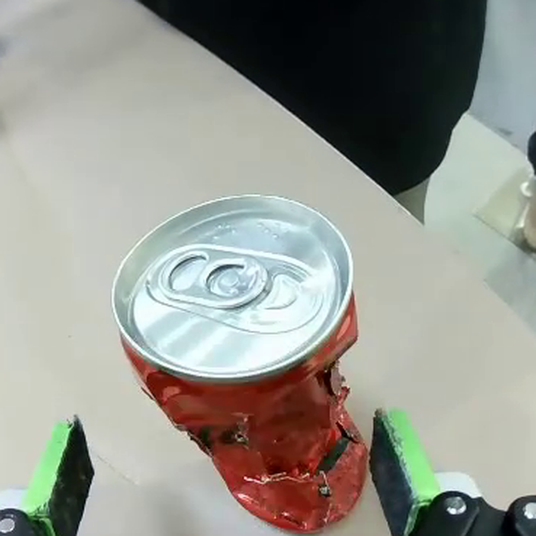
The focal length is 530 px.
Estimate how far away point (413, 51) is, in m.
0.374
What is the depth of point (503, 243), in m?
1.236
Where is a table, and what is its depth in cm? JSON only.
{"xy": [39, 263], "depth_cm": 30.4}
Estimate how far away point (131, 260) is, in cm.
11.7
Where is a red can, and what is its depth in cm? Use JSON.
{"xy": [252, 437], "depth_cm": 13.0}
